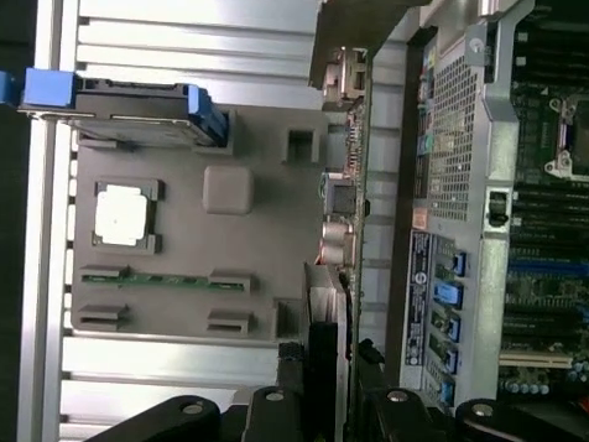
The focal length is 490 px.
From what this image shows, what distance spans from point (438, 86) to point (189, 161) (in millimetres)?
219

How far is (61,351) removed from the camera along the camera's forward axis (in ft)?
1.458

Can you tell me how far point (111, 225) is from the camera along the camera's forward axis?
1.375 feet

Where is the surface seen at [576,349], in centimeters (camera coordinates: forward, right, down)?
(43.0, 25.2, 11.5)

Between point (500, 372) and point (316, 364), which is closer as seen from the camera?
point (316, 364)

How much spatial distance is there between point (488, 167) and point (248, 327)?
0.789 ft

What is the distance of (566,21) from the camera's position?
0.400 metres

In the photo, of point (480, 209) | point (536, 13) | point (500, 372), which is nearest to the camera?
point (480, 209)

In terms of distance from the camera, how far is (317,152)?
396mm

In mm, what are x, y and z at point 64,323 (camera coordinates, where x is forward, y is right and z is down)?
(442, -206, 92)

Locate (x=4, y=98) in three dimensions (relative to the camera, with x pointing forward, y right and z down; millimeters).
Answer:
(269, -161, -68)

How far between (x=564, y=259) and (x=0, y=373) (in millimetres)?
1412

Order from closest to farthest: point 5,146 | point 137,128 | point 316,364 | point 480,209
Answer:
point 316,364
point 480,209
point 137,128
point 5,146

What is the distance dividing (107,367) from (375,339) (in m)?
0.245

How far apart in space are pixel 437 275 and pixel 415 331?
0.084m

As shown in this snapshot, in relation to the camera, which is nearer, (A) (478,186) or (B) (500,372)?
(A) (478,186)

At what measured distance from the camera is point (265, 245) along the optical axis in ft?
1.433

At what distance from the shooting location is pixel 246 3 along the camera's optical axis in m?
0.431

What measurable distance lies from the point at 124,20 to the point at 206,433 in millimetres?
424

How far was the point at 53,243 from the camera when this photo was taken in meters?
0.437

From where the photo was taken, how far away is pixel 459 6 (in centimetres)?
33.3

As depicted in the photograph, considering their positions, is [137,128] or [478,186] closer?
[478,186]

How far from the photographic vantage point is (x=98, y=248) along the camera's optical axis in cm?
42.3
